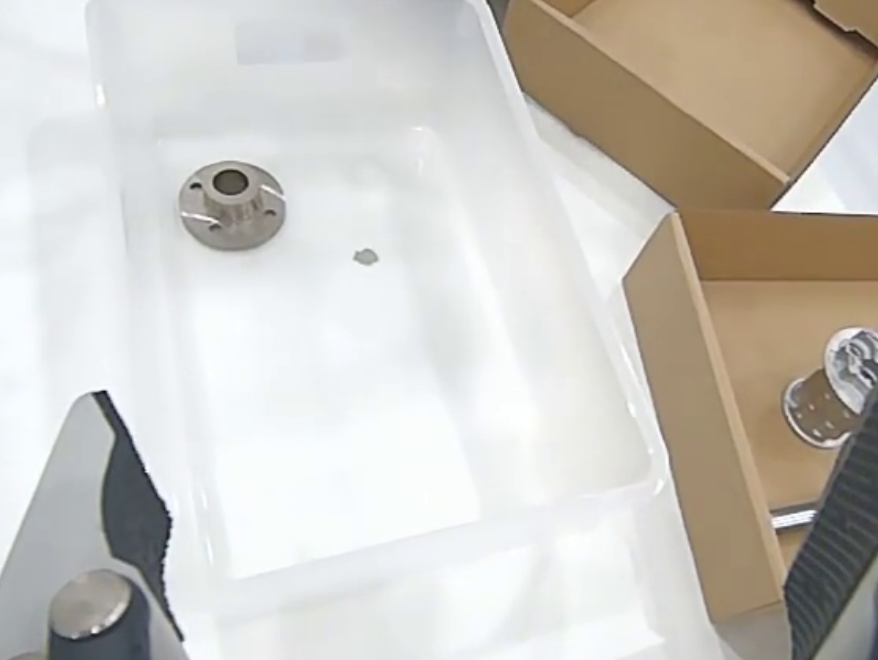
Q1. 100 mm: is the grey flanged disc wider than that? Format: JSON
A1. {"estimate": false}

